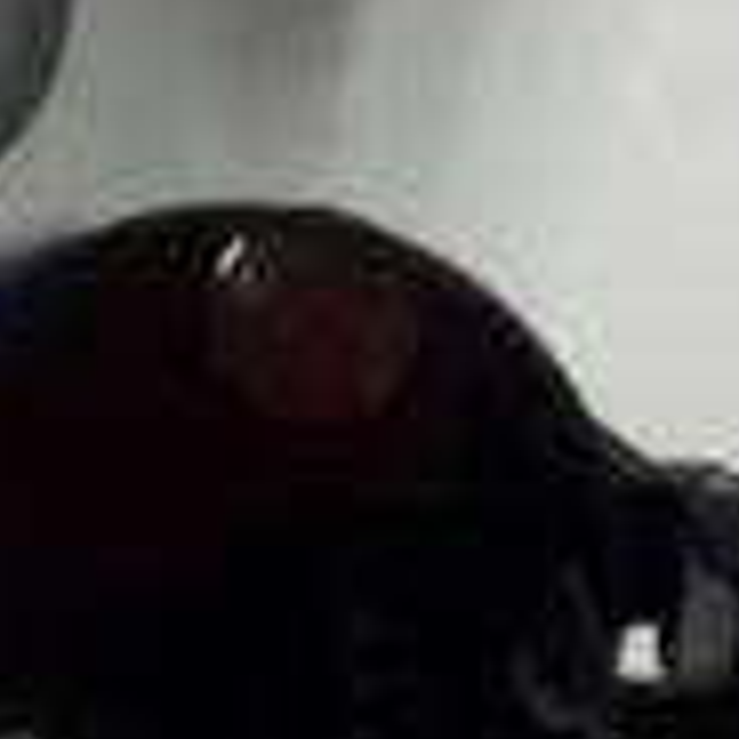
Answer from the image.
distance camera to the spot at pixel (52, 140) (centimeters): 37.9
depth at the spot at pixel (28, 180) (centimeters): 38.3
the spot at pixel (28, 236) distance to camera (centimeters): 39.2
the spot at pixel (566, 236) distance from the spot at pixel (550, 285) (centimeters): 2.5
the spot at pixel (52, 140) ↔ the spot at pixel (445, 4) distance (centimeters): 17.1
